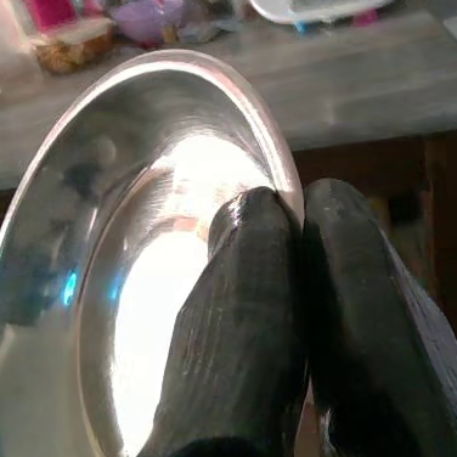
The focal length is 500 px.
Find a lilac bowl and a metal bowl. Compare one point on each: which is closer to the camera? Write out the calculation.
Lilac bowl: pixel (142, 18), depth ≈ 90.5 cm
Metal bowl: pixel (101, 253), depth ≈ 19.2 cm
Comparison: 19.2 < 90.5
Closer: metal bowl
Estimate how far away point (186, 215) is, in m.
0.17
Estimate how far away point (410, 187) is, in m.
0.47
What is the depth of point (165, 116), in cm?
16.3
